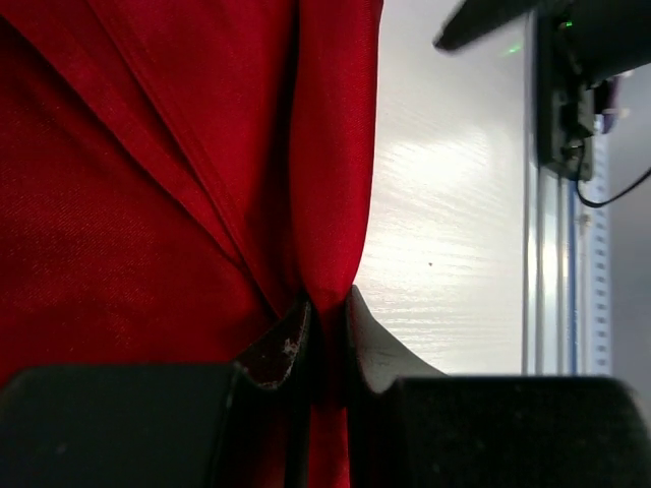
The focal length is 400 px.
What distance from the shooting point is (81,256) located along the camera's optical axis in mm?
110

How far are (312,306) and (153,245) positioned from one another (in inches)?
2.09

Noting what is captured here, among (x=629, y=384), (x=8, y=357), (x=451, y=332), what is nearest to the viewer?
(x=8, y=357)

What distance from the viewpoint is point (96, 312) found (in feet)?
0.365

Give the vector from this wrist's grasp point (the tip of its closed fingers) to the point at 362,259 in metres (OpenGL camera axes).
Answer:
(0.015, 0.012, -0.026)

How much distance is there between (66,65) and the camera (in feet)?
0.358

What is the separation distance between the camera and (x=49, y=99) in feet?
0.353

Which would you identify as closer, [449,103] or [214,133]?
[214,133]

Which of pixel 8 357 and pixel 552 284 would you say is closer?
pixel 8 357

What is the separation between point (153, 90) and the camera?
0.121 metres

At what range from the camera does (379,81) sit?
0.621 ft

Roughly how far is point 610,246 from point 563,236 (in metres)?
0.089

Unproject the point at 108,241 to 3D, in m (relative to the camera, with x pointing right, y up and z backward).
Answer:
(-0.064, 0.001, -0.114)

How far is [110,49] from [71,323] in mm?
80

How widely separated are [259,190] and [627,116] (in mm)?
382

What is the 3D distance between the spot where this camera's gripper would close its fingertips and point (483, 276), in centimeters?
12.0

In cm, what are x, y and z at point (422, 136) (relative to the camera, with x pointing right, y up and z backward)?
(4.7, 5.6, -20.5)

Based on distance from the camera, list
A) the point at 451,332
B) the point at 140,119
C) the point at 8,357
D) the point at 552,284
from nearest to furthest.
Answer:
the point at 8,357 < the point at 140,119 < the point at 451,332 < the point at 552,284

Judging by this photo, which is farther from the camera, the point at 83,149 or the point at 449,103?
the point at 449,103

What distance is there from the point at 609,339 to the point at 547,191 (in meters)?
0.144

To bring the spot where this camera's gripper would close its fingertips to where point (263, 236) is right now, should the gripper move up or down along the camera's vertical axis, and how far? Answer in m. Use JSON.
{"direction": "up", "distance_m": 0.022}

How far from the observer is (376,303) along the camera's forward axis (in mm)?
178

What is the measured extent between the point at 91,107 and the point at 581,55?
0.313 metres

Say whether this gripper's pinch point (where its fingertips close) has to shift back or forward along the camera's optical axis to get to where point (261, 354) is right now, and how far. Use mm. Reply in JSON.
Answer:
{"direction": "back", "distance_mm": 61}

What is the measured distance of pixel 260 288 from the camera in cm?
13.8

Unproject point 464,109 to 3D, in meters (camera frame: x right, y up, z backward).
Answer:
(0.077, 0.079, -0.230)

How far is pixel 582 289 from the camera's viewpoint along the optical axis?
0.993 feet
